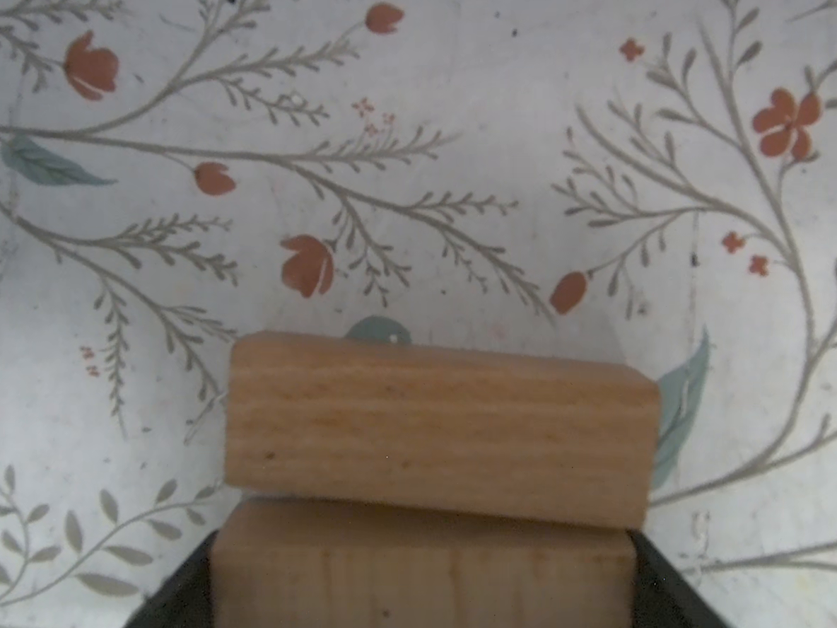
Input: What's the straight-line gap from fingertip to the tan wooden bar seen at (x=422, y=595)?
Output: 0.4 inches
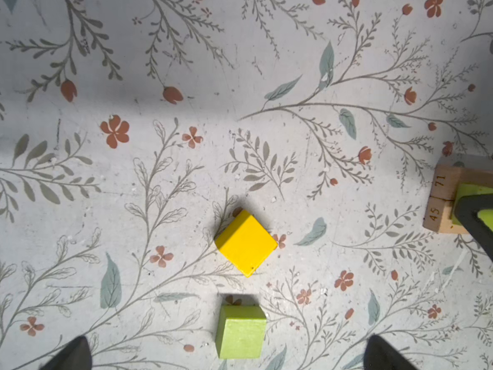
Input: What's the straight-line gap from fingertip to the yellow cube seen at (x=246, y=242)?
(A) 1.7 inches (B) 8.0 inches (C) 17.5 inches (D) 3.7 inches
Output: D
